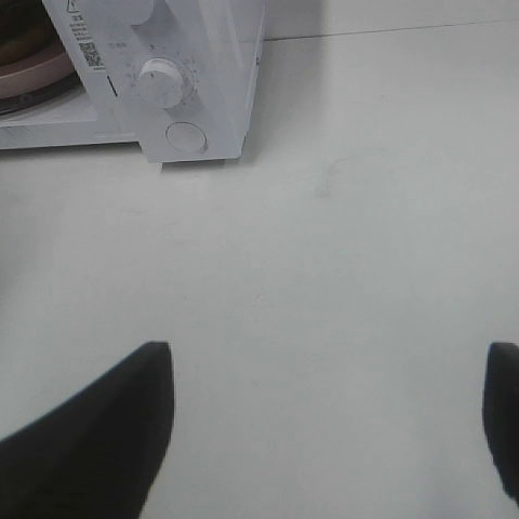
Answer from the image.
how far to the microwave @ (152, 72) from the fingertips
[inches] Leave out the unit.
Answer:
15.0
